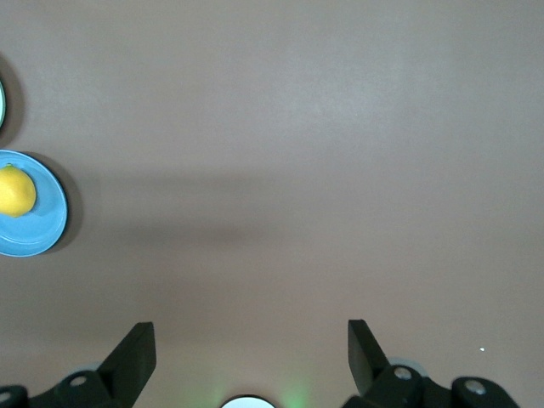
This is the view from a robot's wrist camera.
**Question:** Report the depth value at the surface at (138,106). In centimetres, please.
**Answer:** Approx. 57.3 cm.

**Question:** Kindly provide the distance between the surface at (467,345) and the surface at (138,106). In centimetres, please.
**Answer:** Approx. 78.1 cm.

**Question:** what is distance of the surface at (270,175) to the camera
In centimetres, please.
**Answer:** Approx. 59.4 cm.

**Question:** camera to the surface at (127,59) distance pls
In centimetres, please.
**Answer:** Approx. 55.7 cm.

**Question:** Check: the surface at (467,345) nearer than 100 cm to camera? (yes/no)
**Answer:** Yes.

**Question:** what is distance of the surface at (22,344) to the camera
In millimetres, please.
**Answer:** Approx. 684 mm.

